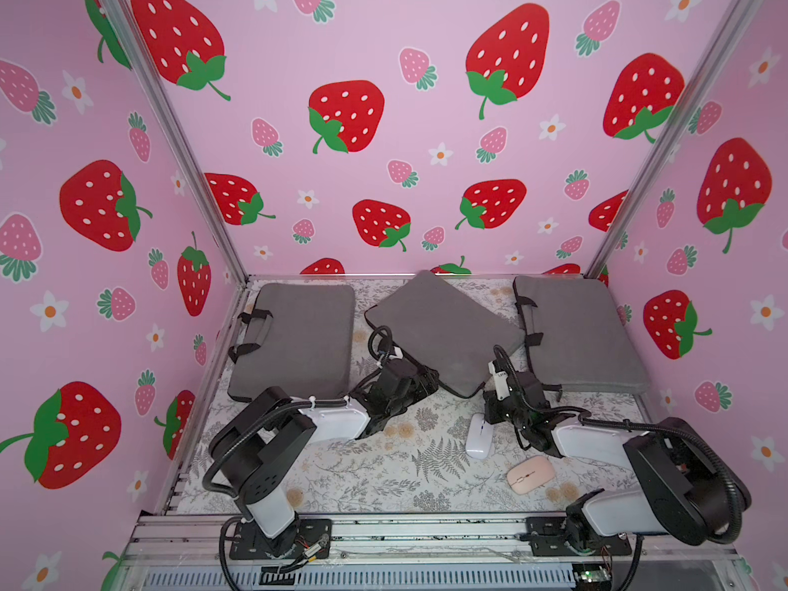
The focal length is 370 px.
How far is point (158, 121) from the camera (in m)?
0.85
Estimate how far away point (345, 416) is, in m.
0.60
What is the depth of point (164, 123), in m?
0.85
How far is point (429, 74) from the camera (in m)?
0.82
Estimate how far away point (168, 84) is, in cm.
81.3
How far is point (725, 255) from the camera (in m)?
0.76
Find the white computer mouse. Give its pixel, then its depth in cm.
(479, 448), 86.8 cm
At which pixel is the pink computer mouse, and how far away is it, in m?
(531, 474), 0.819 m
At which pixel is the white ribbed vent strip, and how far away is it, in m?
(566, 579), 0.715 m
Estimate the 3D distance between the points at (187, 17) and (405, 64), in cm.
43.9
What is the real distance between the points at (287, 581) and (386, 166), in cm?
98.1
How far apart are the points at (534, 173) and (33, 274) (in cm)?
108.0
